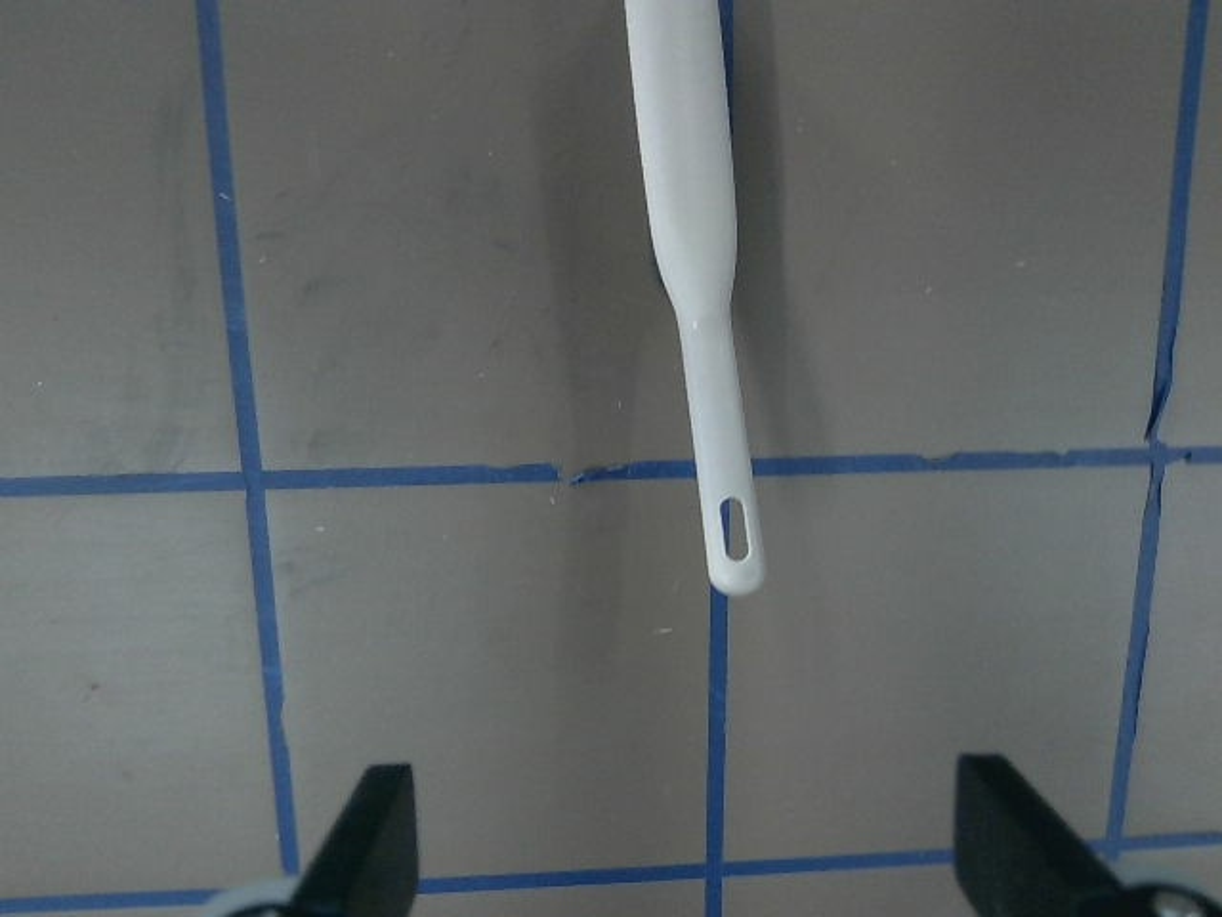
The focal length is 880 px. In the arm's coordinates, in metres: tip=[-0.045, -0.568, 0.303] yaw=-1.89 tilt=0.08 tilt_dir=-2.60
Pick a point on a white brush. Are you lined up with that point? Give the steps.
White brush: pixel (673, 33)
Where the gripper would land: (606, 488)
Offset right in the image ≈ 0.029 m
Offset up in the image ≈ 0.203 m
Image right, in the arm's axes = (cos(yaw), sin(yaw)) = (cos(-1.89), sin(-1.89)) = (-0.314, -0.949)
Image up, in the arm's axes = (-sin(yaw), cos(yaw)) = (0.949, -0.314)
Move = offset right * image right + offset up * image up = 0.029 * (-0.314, -0.949) + 0.203 * (0.949, -0.314) = (0.184, -0.091) m
Target = tip + move = (-0.045, -0.568) + (0.184, -0.091) = (0.139, -0.659) m
Length of the move = sqrt(0.184^2 + (-0.091)^2) = 0.205 m
Lined up (within 0.02 m)? 0.205 >= 0.02, so no
